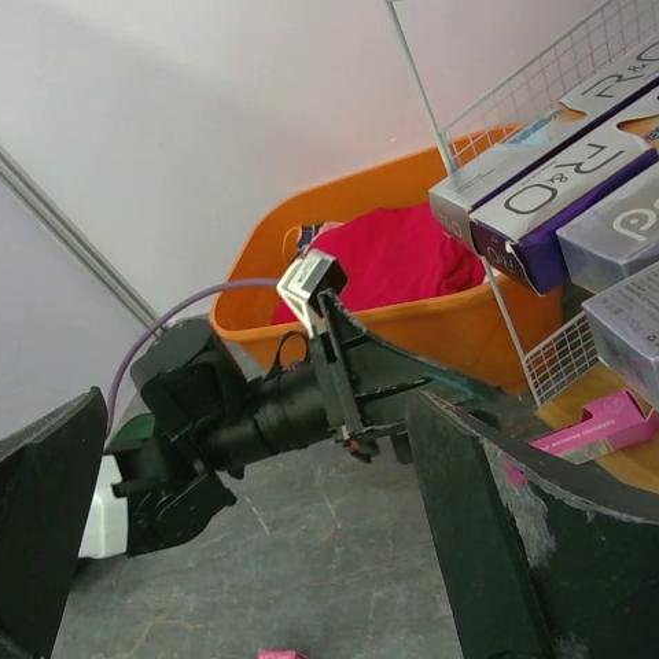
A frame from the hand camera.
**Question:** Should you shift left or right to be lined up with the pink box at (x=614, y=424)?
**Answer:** right

